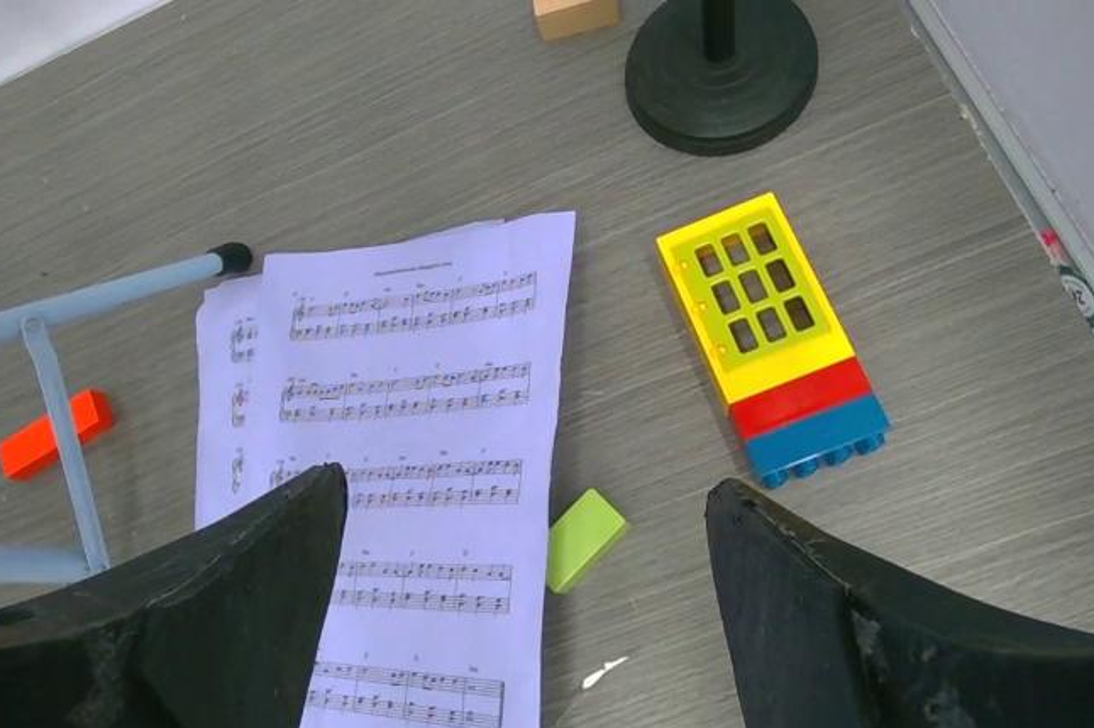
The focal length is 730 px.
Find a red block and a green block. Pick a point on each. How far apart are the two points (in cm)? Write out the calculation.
Red block: at (839, 381), depth ~ 34.6 cm
Green block: at (588, 529), depth ~ 36.4 cm
Offset in the image plane ~ 13.8 cm
Depth offset = 36.4 - 34.6 = 1.8 cm
Total distance = sqrt(offset in the image plane**2 + depth offset**2) = sqrt(13.8**2 + 1.8**2) = 13.9 cm
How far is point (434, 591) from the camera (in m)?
0.364
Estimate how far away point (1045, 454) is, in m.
0.347
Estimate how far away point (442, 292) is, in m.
0.423
